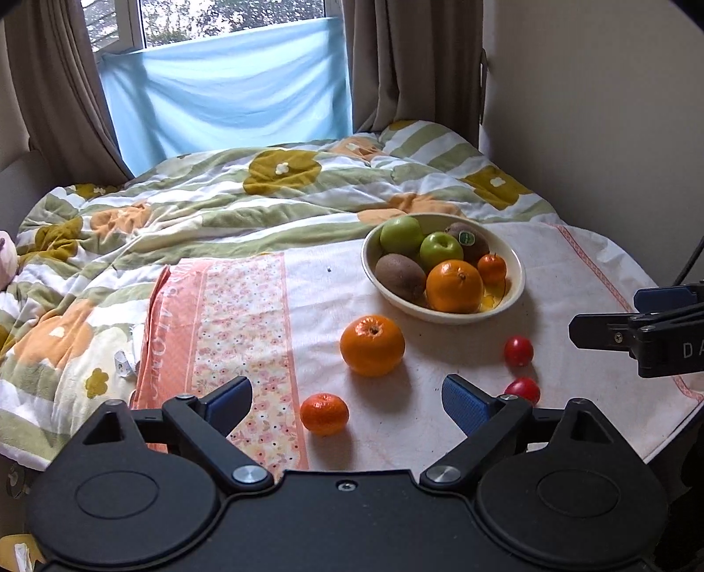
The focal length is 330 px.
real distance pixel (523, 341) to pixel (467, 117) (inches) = 55.5
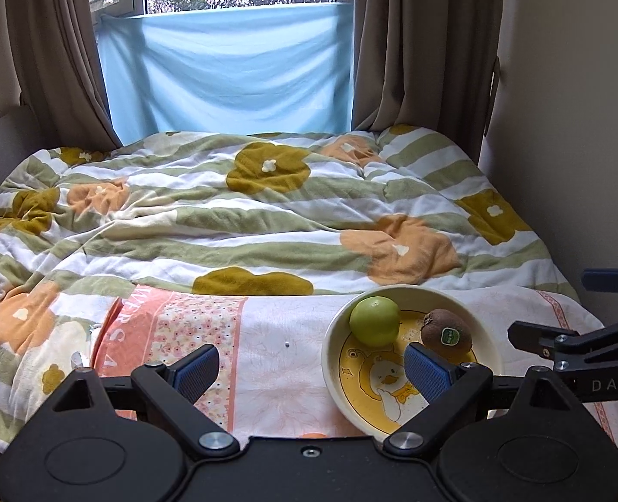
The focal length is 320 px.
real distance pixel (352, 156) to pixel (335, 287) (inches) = 23.2
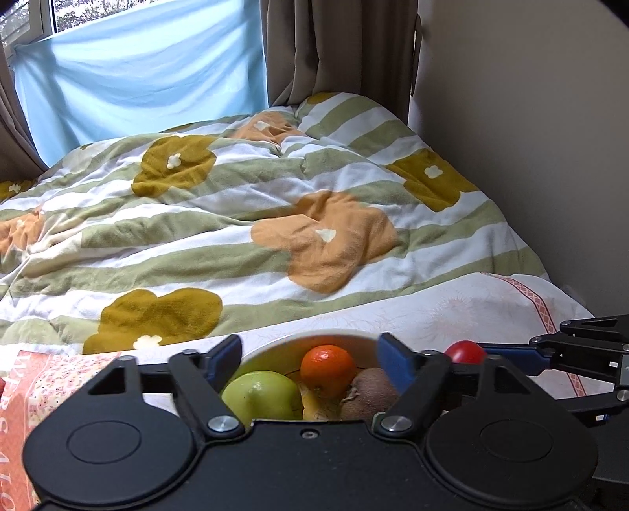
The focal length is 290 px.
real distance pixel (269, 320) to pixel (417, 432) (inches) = 15.7
